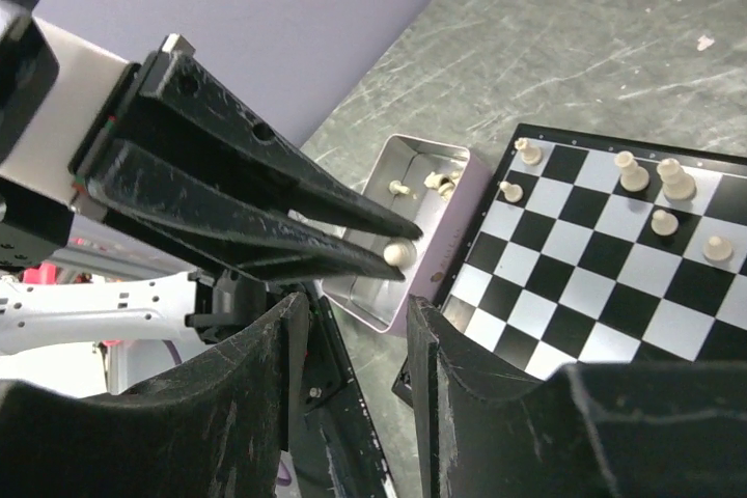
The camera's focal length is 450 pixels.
Seen from the wrist camera, the board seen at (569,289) is offset from the fingertips by 15.8 cm right.
In the gripper's forward direction, the gap from the tips to the board measures 11.9 cm.
Of the metal tray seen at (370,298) and the white pawn seen at (633,173), the one closer to the gripper's fingertips is the white pawn.
